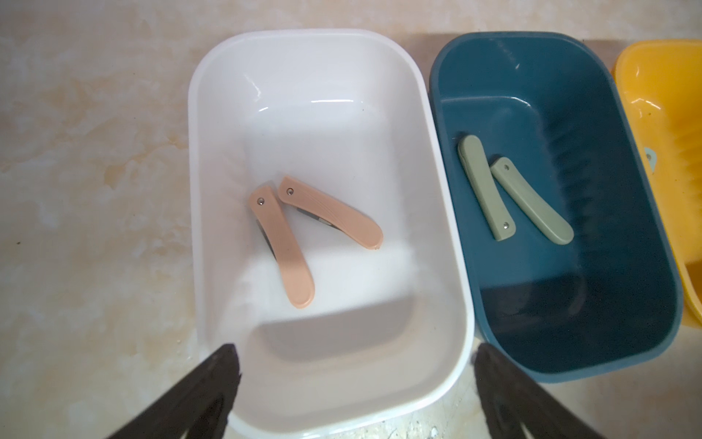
From this vantage point, how far off is point (x=162, y=343)? Answer: I'd say 0.192m.
Which is closest to the camera between point (x=329, y=253) and point (x=346, y=24)? Answer: Going with point (x=329, y=253).
how far is point (x=329, y=253) from point (x=596, y=155) in real life Answer: Straight line: 0.249m.
Give me the direct distance from point (x=598, y=91) to point (x=346, y=24). Answer: Estimated: 0.243m.
